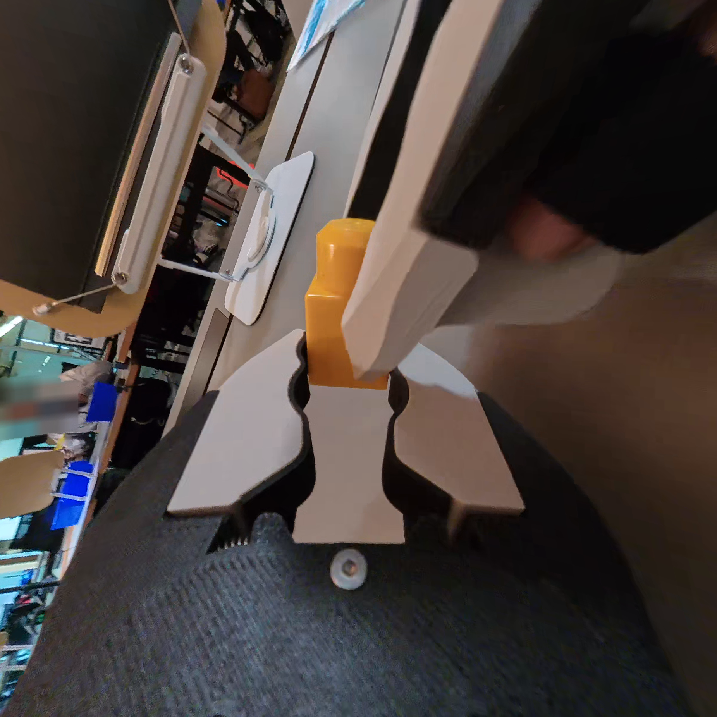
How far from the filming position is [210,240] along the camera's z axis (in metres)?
3.997

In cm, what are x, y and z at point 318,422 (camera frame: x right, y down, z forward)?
(-3.1, 5.0, 24.4)

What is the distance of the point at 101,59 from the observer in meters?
0.251

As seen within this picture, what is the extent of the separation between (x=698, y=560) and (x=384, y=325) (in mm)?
115

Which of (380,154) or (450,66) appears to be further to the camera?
(380,154)

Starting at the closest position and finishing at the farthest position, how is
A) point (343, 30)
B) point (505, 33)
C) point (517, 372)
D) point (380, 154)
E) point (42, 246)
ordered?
point (505, 33), point (380, 154), point (517, 372), point (42, 246), point (343, 30)

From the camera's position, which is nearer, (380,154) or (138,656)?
(138,656)

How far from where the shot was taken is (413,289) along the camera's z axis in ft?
0.207

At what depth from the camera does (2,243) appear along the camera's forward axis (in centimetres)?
26.8

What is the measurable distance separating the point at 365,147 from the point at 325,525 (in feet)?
0.707

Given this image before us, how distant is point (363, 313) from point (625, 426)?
0.104 m

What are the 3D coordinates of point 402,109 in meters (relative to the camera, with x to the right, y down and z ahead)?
(0.013, -0.076, 0.095)

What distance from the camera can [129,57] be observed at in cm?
25.4

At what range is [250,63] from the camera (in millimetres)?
3579

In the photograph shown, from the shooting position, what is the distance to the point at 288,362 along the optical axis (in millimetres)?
105

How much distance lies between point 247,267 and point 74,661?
0.450 meters

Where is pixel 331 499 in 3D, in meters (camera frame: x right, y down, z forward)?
(-0.018, 0.096, 0.213)

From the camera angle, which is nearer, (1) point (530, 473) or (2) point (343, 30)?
(1) point (530, 473)

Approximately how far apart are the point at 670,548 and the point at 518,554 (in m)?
0.081

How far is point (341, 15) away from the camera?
0.404 meters

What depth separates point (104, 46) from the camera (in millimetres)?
249

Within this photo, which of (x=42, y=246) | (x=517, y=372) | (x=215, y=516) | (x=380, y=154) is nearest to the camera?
(x=215, y=516)

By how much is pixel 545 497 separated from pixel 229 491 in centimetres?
6.6
